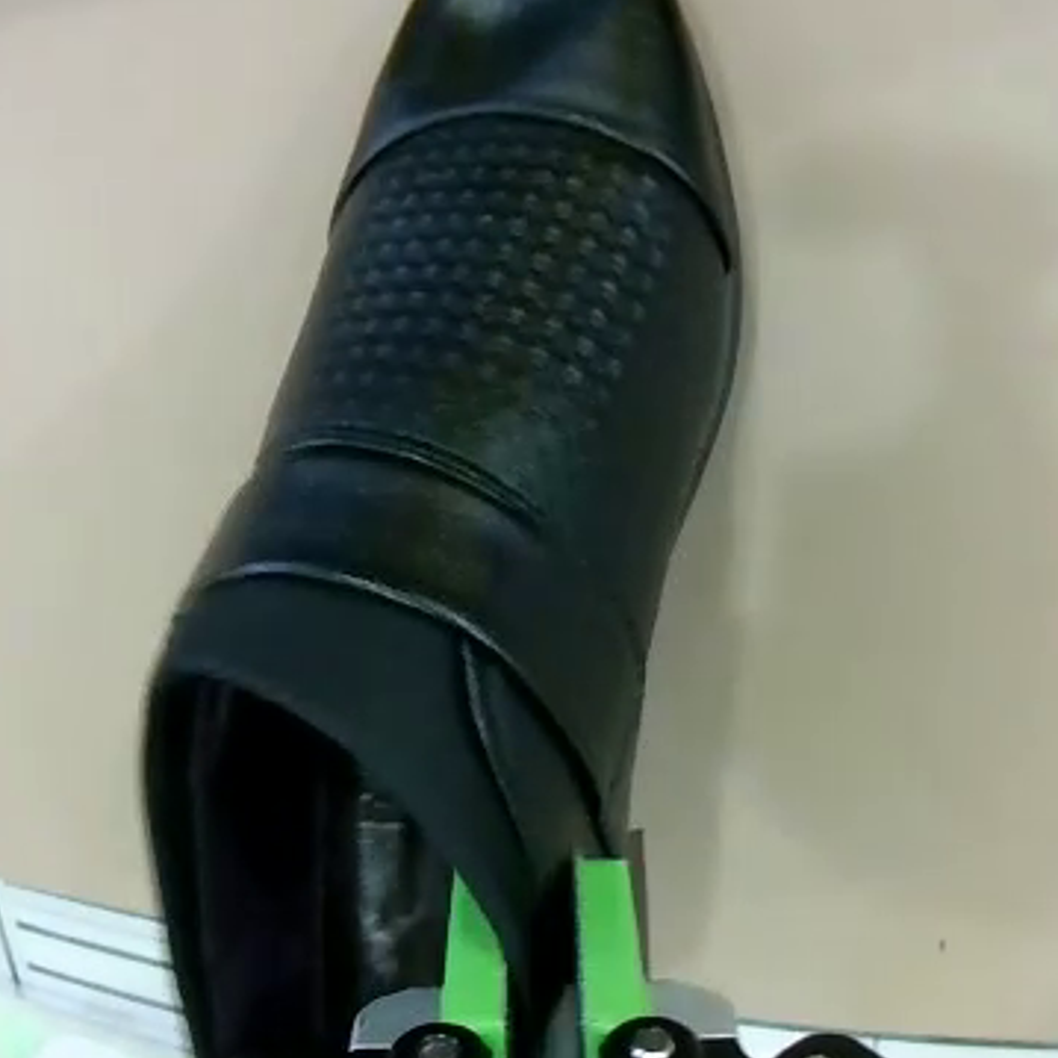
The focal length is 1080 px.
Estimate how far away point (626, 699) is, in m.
0.16
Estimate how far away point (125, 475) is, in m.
0.28
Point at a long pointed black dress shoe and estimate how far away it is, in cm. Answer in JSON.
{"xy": [399, 679], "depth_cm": 13.2}
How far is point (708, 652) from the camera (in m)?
0.25
